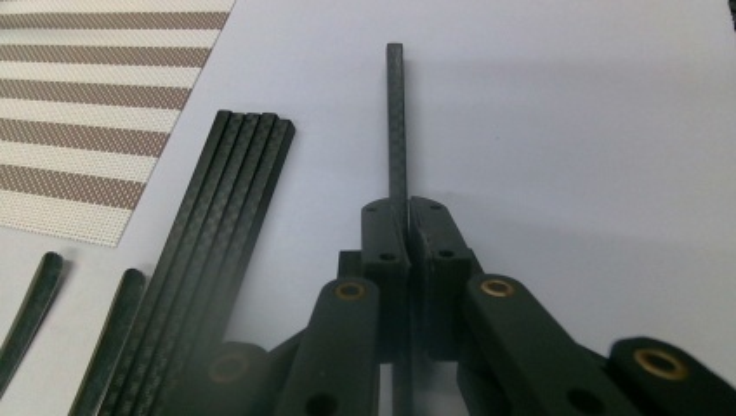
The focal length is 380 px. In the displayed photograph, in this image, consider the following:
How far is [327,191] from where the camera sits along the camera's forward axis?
127 mm

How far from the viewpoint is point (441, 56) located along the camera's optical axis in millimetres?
142

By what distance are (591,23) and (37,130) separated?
23.3 cm

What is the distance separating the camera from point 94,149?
0.156 m

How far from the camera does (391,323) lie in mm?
79

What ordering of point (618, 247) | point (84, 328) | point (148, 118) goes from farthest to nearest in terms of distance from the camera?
point (148, 118) > point (84, 328) > point (618, 247)

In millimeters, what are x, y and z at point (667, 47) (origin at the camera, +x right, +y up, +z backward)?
(101, 53, -125)

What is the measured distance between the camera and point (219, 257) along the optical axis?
4.68 inches

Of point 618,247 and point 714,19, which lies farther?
point 714,19

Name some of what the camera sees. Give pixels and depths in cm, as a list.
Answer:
- chopstick (396, 122): 13.0 cm

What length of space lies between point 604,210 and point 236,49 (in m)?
0.154

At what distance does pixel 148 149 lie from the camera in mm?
150

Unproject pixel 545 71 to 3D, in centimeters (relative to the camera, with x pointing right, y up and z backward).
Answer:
(6.2, 4.7, -13.0)

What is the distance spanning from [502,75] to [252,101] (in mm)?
95

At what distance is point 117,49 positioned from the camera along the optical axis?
0.180 meters

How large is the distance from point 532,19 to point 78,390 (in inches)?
7.75

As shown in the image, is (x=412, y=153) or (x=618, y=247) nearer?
(x=618, y=247)

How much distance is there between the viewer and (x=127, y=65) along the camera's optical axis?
0.174 m
